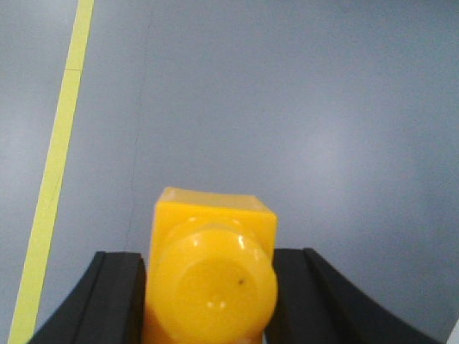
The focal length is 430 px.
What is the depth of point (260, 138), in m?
1.382
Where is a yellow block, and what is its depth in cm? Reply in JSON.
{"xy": [210, 302], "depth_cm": 8.8}
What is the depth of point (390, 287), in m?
1.193
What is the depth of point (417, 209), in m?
1.329
